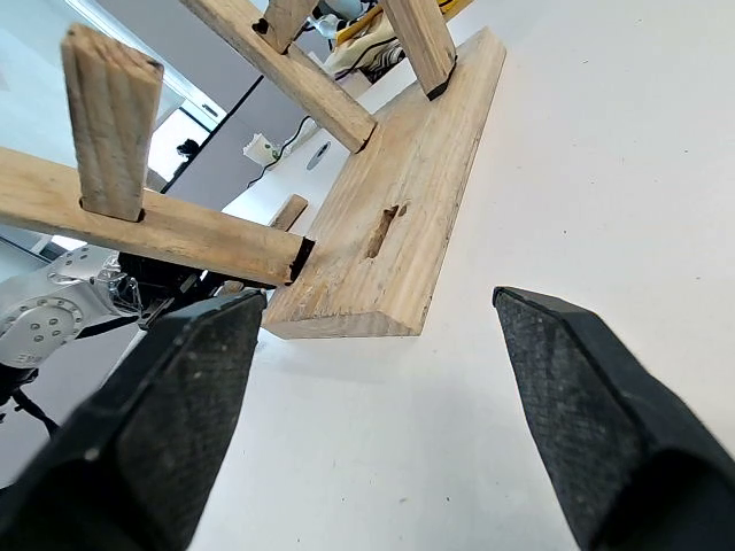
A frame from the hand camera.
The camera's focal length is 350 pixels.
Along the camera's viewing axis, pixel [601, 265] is 12.3 centimetres out.
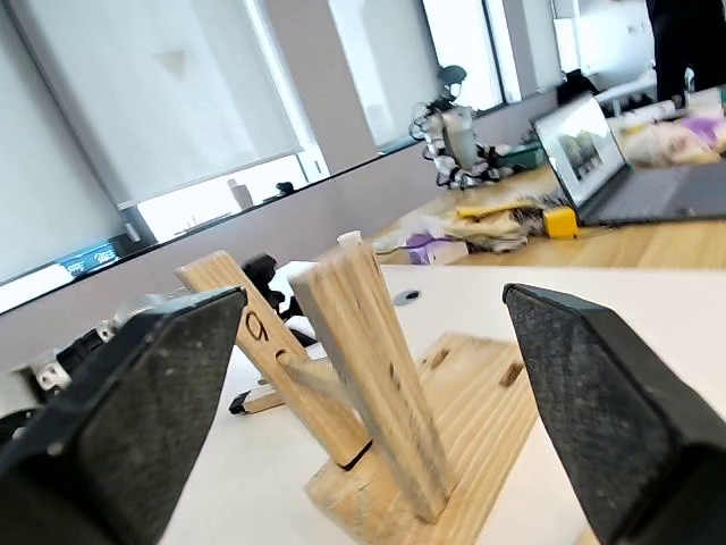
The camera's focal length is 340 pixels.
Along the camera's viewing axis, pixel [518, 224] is 71.5 centimetres out.
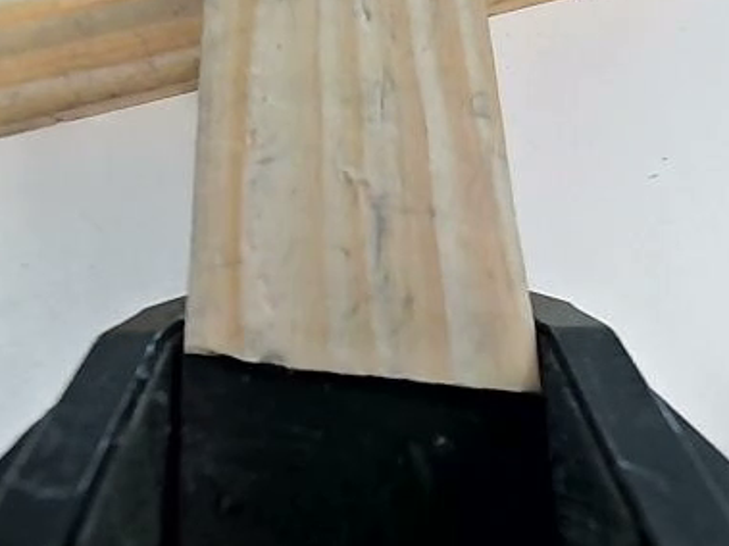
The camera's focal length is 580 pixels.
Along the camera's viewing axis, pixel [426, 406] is 7.0 centimetres out.
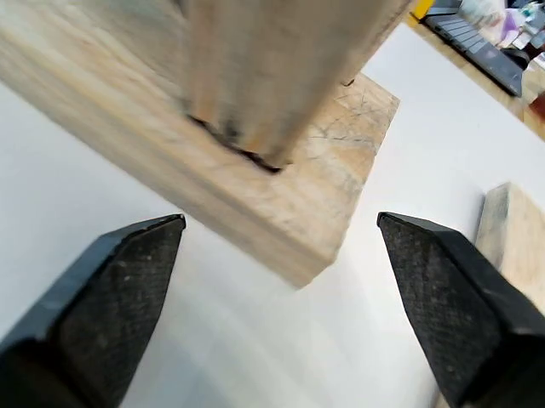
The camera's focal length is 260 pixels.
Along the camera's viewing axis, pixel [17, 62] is 9.6 centimetres out.
